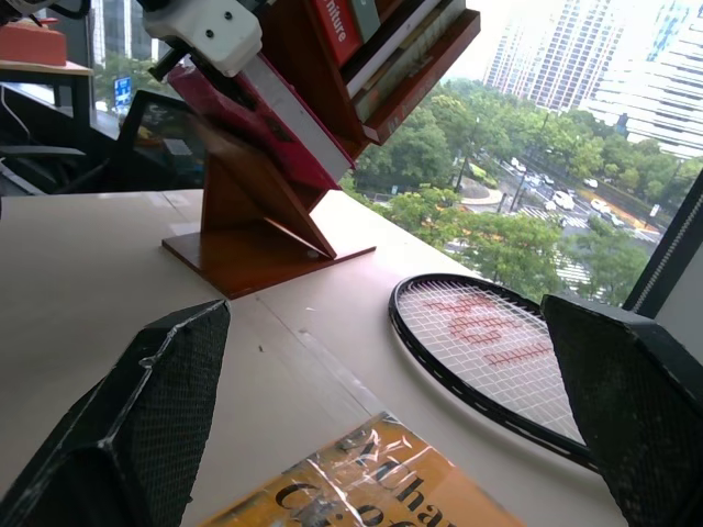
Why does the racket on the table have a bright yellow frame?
The racket's frame is actually black, not yellow.
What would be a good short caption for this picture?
Racket and books beside a city-view window
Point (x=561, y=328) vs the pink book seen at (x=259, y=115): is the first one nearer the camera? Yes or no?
Yes.
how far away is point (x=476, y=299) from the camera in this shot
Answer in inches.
Somewhere near 22 inches.
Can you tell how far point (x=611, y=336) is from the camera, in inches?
It's 3 inches away.
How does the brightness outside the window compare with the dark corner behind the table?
The view outside is very bright, with the sky washed out to white, while the corner behind the table is quite dark.
